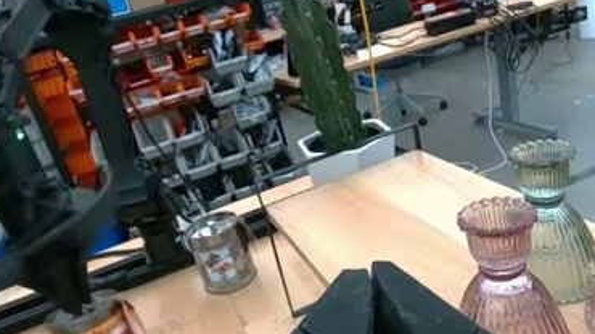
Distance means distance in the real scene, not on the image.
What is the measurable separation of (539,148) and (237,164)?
2.109 metres

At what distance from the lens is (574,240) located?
0.322 m

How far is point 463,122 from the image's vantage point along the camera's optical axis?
333.6 cm

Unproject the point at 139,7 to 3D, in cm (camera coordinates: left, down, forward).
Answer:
(65.6, -66.2, 223.9)

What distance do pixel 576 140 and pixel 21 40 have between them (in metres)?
2.861

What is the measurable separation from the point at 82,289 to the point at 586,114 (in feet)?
10.439

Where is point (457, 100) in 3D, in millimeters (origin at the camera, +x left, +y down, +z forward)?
(-1160, -480, 3787)

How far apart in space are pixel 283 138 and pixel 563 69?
2546mm

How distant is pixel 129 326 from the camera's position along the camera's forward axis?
0.559 meters

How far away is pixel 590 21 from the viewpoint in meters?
4.130

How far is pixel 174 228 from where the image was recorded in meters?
0.798

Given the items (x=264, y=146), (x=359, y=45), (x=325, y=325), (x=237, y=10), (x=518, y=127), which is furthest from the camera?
(x=518, y=127)

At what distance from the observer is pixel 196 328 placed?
0.652 m

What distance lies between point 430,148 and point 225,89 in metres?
1.335

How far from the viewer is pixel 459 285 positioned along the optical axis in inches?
14.21

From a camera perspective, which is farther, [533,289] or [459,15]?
[459,15]

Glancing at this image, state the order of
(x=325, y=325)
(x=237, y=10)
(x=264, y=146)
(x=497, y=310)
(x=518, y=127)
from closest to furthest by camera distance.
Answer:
(x=325, y=325)
(x=497, y=310)
(x=237, y=10)
(x=264, y=146)
(x=518, y=127)

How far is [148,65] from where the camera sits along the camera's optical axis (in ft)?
7.507

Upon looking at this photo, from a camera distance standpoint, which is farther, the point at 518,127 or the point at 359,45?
the point at 518,127

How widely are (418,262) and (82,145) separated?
8.400ft

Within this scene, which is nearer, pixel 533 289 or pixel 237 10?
pixel 533 289

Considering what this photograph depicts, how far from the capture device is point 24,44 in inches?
22.00

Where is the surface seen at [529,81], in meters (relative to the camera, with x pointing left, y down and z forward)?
(-1.728, -0.637, 3.865)
